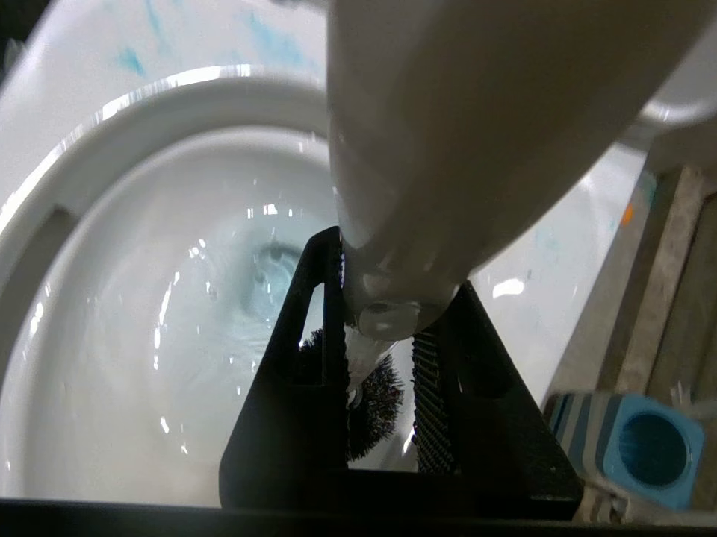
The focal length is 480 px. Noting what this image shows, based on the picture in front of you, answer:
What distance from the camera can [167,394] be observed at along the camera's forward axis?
0.377 meters

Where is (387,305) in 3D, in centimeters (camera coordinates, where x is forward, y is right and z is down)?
(9.3, 0.5, 0.7)

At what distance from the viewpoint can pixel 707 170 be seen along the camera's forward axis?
757 mm

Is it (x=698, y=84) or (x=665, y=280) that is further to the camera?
(x=665, y=280)

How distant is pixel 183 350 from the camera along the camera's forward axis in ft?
1.311

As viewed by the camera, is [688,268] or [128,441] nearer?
[128,441]

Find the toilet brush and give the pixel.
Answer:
(446,149)

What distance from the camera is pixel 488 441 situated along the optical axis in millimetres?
74

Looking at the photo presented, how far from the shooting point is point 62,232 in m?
0.311

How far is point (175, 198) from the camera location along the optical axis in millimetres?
371

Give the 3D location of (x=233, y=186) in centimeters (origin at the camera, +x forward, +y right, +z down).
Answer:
(38.8, -10.2, -6.8)

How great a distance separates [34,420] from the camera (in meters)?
0.300

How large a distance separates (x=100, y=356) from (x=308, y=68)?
256 millimetres

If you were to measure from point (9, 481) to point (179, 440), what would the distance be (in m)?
0.115

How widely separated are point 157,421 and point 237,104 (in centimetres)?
24.5

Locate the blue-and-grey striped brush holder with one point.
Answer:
[632, 448]

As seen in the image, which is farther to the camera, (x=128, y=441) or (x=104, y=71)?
(x=128, y=441)

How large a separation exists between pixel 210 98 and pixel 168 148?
5.9cm

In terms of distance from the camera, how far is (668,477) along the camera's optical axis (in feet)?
1.764
